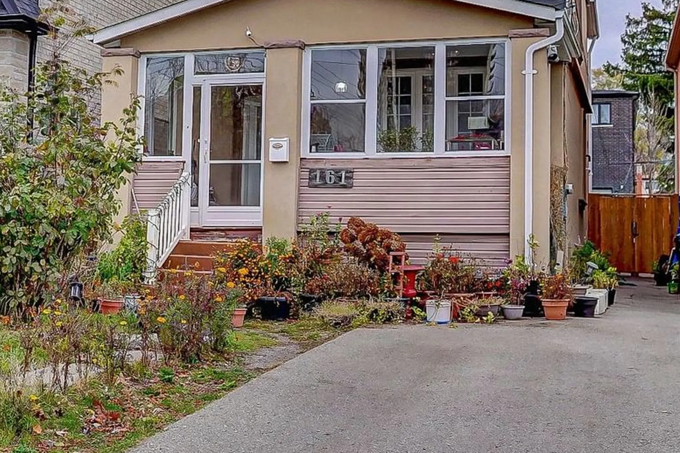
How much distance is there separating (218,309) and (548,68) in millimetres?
6555

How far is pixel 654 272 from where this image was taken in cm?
2109

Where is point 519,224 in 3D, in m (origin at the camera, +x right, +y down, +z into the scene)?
(2.30, -0.04, 12.50)

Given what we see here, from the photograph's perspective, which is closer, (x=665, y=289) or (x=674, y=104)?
(x=665, y=289)

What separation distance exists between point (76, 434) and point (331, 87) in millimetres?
8302

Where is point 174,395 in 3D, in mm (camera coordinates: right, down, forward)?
(-1191, 1214, 6975)

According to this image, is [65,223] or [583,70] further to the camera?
[583,70]

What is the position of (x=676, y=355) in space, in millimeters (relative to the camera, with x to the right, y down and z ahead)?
(3113, 1191, 9167)

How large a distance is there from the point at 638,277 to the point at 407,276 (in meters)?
12.5

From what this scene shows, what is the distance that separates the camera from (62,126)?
342 inches

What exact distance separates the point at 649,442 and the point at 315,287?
19.8 ft

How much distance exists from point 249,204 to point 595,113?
2392 centimetres

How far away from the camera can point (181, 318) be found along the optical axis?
7.81 m

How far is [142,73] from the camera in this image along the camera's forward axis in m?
14.0

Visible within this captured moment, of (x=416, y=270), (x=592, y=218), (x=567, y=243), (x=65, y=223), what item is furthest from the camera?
(x=592, y=218)

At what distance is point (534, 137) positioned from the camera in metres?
12.5

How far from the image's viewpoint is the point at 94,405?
642 cm

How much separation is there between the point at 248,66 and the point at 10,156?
224 inches

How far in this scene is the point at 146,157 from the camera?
552 inches

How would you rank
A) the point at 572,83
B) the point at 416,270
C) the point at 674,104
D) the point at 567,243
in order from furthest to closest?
1. the point at 674,104
2. the point at 572,83
3. the point at 567,243
4. the point at 416,270

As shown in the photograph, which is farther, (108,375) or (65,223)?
(65,223)

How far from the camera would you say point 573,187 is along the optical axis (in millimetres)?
18044

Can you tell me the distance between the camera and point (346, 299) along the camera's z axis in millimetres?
11496
